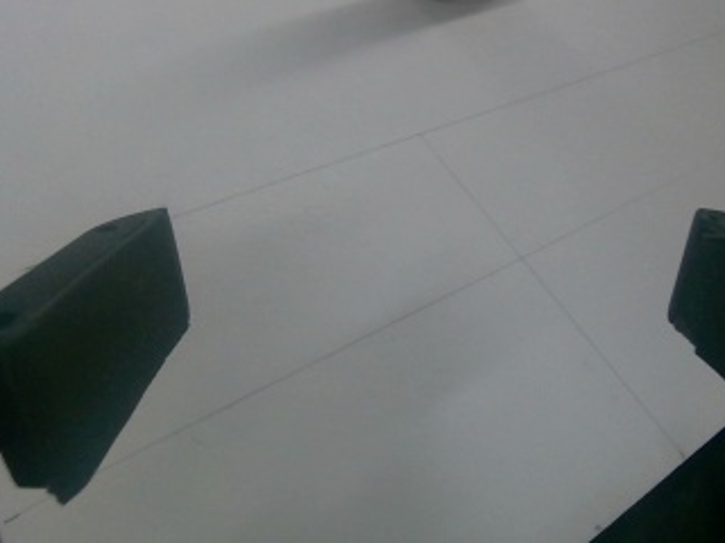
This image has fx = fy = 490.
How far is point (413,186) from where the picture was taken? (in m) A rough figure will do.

About 0.25 meters.

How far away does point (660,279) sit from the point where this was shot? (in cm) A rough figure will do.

About 24 centimeters.

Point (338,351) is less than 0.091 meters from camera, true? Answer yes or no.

No.

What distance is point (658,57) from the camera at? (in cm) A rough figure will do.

About 34 centimeters.

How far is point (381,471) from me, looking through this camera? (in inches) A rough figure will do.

About 7 inches.

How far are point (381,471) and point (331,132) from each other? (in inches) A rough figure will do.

About 7 inches.

